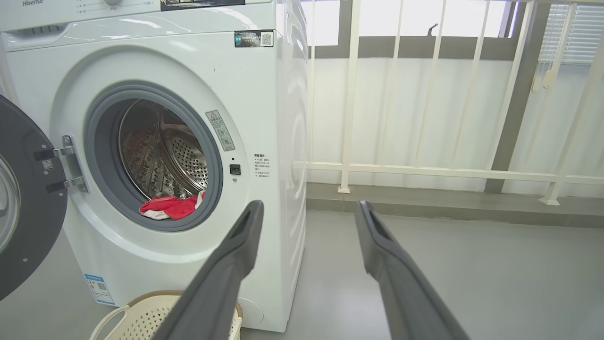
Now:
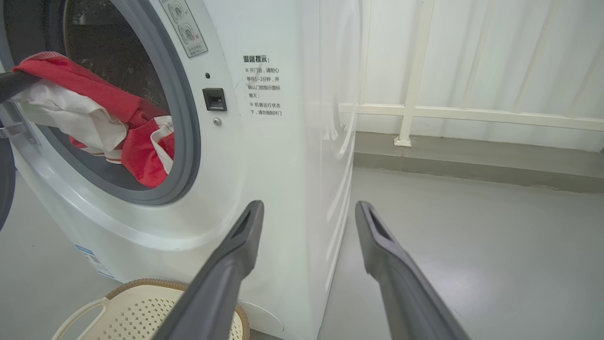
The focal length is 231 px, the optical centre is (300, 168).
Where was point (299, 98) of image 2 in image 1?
[277, 170]
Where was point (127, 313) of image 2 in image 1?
[140, 320]
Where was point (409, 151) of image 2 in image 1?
[348, 196]
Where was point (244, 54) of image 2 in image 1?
[255, 153]
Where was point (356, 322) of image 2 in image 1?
[312, 316]
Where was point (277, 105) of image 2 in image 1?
[267, 173]
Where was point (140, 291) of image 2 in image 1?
[152, 301]
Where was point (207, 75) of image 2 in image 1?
[233, 158]
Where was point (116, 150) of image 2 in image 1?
[160, 195]
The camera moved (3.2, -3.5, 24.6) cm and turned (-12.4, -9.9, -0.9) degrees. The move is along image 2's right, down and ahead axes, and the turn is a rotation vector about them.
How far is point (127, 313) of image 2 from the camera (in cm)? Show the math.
Match in image 1: (140, 320)
Lens distortion: too large to triangulate
Depth by eye ≈ 40.4 cm
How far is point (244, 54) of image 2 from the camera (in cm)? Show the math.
Match in image 1: (255, 153)
Lens distortion: small
With the camera's turn undone = (255, 153) rotated by (12.4, 9.9, 0.9) degrees = (295, 101)
Disparity in x = 295 - 244 = 51 px
Pixels from centre = 295 - 300 = -5 px
Depth = (focal length × move right - pixels from centre × move ahead) / disparity = (231 × 3.2 - (-5) × 24.6) / 51 = (739.2 - (-123)) / 51 = 862.2 / 51 = 16.9 cm
